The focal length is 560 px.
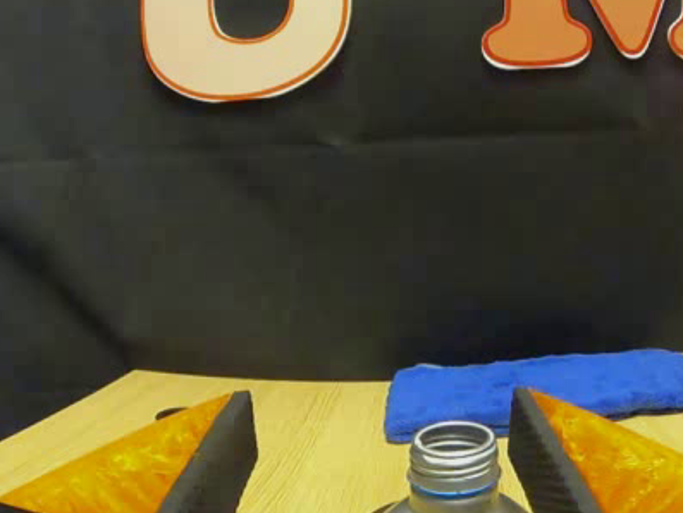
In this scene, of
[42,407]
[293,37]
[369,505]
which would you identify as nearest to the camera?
[369,505]

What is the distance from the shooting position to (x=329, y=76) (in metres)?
0.552

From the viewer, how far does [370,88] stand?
0.548 meters

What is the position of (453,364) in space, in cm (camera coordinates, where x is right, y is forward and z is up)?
(12.8, 62.7, -14.6)

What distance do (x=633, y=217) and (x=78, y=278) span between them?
0.667 metres

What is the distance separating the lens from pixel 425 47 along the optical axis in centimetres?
52.6

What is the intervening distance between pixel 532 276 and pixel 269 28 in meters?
0.425

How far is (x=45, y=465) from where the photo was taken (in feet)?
1.470

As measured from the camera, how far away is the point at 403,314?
61.4 cm

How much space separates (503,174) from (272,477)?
0.403 m

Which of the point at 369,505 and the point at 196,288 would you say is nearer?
the point at 369,505

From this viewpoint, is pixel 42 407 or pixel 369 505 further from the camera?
pixel 42 407

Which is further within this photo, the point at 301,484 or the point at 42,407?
the point at 42,407

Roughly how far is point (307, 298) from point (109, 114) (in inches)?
13.39

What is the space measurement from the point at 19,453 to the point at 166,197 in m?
0.371

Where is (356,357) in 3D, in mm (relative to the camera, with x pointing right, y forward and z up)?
(17, 638, -135)

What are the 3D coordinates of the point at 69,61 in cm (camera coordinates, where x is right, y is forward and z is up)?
(-34.5, 58.7, 26.1)

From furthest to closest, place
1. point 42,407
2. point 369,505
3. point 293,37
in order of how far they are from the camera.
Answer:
point 42,407, point 293,37, point 369,505

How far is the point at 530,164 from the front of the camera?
0.543 m

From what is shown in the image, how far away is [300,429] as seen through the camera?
534 millimetres

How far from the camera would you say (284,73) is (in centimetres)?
55.5

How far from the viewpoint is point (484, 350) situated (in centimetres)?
61.8

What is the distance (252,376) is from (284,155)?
311 millimetres
